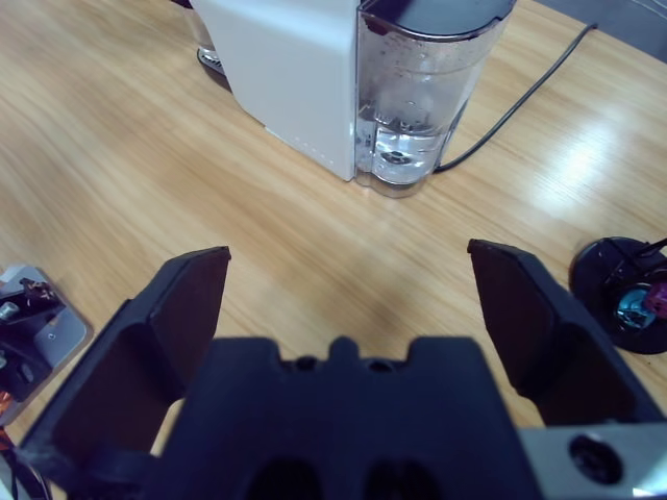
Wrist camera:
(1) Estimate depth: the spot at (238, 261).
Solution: Its depth is about 0.302 metres.
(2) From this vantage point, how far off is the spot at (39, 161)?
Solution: The spot at (39, 161) sits about 0.354 metres away.
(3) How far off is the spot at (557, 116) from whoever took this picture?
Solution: That's 0.360 metres.
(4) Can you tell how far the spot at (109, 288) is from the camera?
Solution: 0.296 metres, roughly.
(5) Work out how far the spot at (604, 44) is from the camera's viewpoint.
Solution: Its depth is about 0.403 metres.
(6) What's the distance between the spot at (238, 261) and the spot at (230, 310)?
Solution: Straight line: 0.049 metres.
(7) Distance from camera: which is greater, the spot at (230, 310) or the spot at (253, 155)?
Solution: It's the spot at (253, 155).
